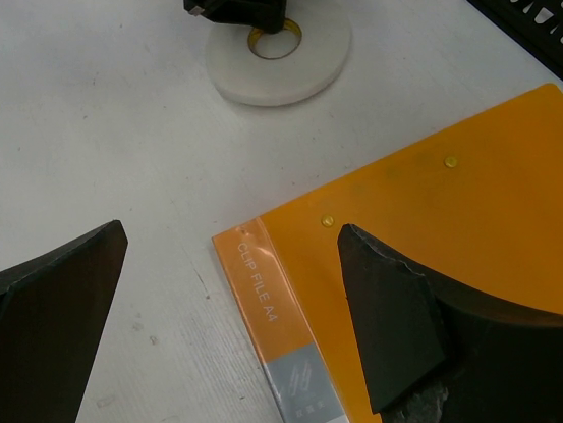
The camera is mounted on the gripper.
**Question:** Were the photo reflected across its horizontal midline, where would the thin orange plastic folder at pixel column 472, row 201 end up, right or left?
**Answer:** right

**Question:** If the arm must approach the thin orange plastic folder at pixel column 472, row 201 from the side without crossing over the white tape roll at pixel column 248, row 78 in the image, should it come from the left or right?
**Answer:** right

